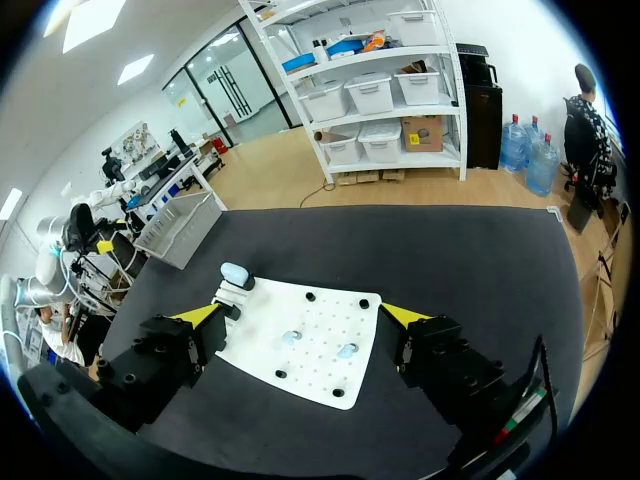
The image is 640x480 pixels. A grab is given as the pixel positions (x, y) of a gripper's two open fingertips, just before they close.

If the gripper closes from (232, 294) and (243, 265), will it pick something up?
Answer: Yes

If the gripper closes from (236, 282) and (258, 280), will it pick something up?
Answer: No

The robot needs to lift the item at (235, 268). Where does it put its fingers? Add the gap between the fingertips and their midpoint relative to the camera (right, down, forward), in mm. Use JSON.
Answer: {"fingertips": [[229, 294], [251, 264]], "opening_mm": 65, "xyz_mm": [-116, 79, 347]}

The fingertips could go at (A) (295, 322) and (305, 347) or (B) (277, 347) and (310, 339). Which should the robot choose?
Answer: A

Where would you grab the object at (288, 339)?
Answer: [[290, 327], [294, 347]]

